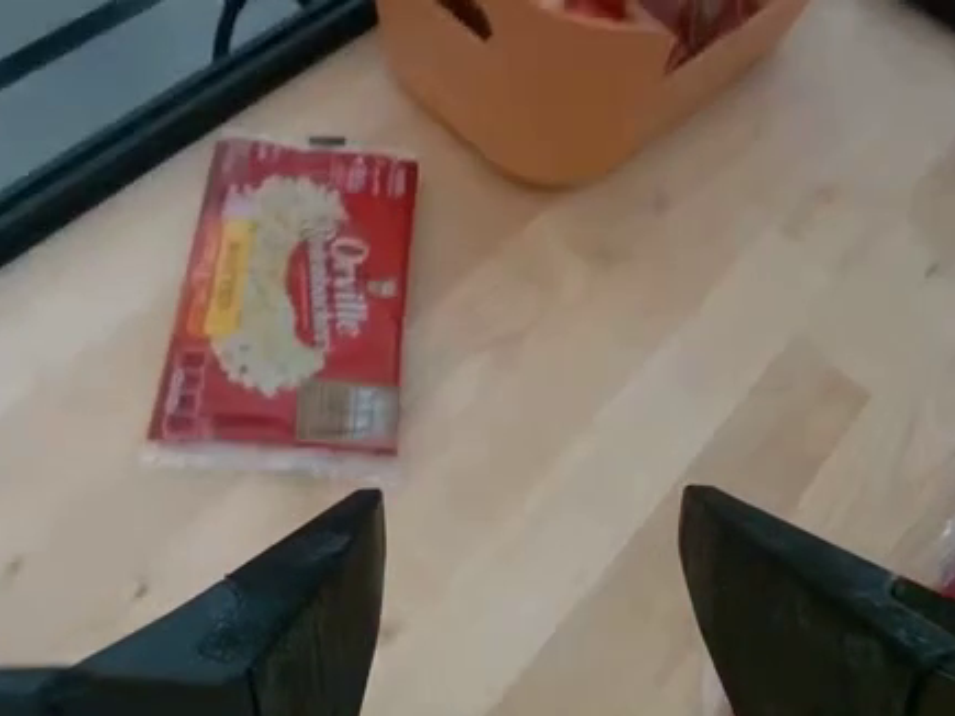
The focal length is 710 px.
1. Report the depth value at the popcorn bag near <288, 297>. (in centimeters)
32.5 centimeters
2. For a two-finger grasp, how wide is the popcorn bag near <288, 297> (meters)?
0.102 meters
